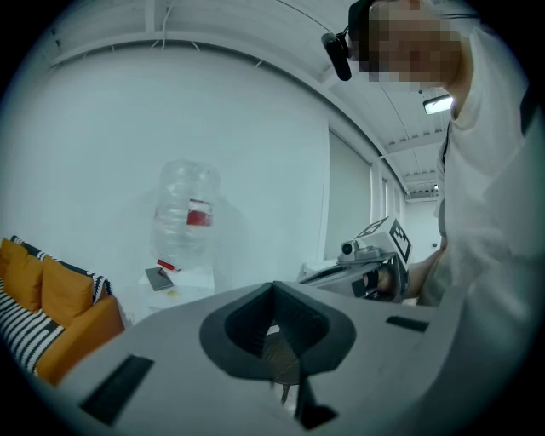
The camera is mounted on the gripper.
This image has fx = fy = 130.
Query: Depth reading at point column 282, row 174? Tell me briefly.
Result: 979 mm.
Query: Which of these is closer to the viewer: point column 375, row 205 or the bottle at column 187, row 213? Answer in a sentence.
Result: The bottle at column 187, row 213 is nearer the lens.
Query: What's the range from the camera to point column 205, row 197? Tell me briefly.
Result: 506 mm from the camera.
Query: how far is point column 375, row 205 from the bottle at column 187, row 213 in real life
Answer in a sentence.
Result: I get 2863 mm.
